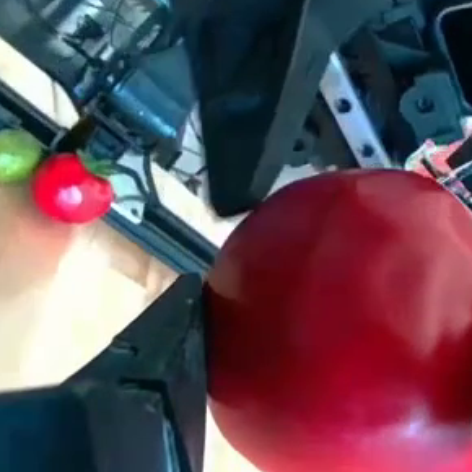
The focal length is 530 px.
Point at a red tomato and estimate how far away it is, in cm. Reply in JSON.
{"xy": [72, 192], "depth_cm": 48.5}
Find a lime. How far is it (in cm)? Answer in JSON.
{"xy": [10, 155], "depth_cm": 47.0}
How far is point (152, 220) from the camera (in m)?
0.63
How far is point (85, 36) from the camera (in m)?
2.56
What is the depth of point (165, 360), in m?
0.07
